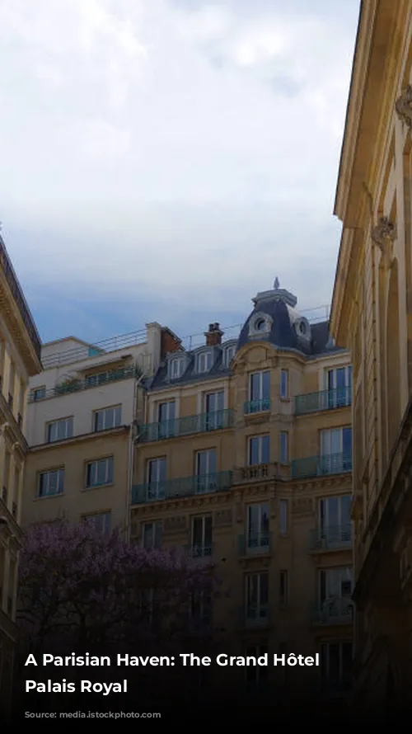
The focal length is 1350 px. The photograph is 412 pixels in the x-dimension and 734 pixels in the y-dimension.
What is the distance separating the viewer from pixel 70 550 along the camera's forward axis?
188 feet

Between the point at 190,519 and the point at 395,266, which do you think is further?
the point at 190,519

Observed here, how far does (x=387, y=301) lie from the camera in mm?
27375

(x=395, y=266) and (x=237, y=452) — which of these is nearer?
(x=395, y=266)

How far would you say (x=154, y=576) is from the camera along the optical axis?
57656 millimetres

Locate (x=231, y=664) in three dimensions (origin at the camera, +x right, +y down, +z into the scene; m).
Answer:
(1.10, 12.55, 56.88)

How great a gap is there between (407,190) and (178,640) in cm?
3698

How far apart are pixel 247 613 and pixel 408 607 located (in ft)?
111

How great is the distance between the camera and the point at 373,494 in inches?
1101

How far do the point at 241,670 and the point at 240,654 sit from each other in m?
0.75

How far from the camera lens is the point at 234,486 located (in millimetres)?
59688

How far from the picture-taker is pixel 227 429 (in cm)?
6169

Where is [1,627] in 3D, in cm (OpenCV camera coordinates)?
(-670, 850, 4403)

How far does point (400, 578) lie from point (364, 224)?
35.9 ft

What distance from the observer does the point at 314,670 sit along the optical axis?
181 ft

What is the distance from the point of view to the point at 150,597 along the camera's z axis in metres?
58.8

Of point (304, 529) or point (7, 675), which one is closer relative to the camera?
point (7, 675)

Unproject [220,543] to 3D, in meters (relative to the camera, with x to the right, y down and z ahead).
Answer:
(0.64, 7.80, 59.66)

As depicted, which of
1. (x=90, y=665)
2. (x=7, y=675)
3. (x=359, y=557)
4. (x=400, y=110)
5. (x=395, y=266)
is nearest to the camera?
(x=400, y=110)

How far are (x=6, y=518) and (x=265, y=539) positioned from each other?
17.2m

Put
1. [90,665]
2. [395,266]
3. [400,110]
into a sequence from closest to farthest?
[400,110], [395,266], [90,665]

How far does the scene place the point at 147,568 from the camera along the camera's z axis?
57.6 m

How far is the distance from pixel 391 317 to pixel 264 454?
33037 millimetres
